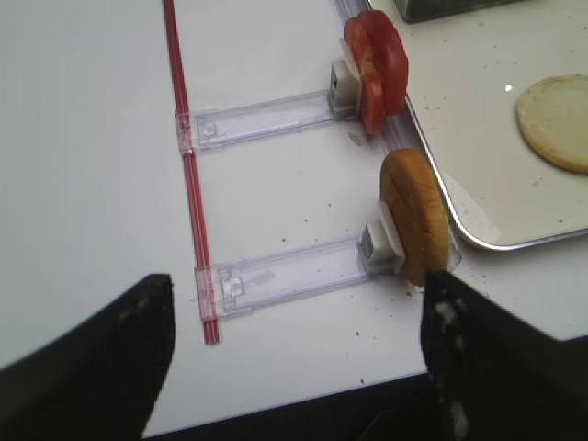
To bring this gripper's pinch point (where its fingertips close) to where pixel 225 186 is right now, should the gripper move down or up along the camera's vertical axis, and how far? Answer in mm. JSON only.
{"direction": "up", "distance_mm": 38}

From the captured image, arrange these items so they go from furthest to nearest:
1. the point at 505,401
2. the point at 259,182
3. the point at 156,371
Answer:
the point at 259,182 → the point at 156,371 → the point at 505,401

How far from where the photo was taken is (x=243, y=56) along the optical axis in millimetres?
419

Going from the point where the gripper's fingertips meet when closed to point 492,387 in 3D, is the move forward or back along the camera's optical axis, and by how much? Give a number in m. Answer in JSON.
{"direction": "back", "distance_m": 0.039}

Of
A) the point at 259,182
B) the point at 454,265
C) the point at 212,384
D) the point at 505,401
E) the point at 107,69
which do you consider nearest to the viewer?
the point at 505,401

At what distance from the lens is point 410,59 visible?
407 millimetres

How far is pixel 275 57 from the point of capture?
1.367 feet

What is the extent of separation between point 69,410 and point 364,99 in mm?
311

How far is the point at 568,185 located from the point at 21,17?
0.520 m

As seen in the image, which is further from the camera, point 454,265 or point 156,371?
point 454,265

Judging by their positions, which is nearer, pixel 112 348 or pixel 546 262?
pixel 112 348

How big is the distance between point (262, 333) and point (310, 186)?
119 mm

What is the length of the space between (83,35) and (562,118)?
17.04 inches

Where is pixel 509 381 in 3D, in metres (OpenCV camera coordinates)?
(0.036, 0.031, 0.076)

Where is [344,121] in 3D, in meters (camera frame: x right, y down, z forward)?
(0.042, -0.066, 0.384)

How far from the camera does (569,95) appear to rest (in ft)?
1.205

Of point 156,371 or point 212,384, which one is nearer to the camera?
point 156,371

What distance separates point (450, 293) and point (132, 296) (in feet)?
0.232

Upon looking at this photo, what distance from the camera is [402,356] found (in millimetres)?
303

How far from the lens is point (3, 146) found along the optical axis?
15.20 inches

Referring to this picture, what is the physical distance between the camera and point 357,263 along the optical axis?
13.01 inches

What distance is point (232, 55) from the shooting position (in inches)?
16.52

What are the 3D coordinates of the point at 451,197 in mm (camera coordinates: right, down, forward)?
(121, -2, 348)

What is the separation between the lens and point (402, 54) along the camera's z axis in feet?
1.059

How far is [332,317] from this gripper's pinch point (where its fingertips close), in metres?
0.204

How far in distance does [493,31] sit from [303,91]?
0.184m

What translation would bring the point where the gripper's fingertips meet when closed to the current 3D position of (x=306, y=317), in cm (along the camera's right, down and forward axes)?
(0.7, 5.5, 19.5)
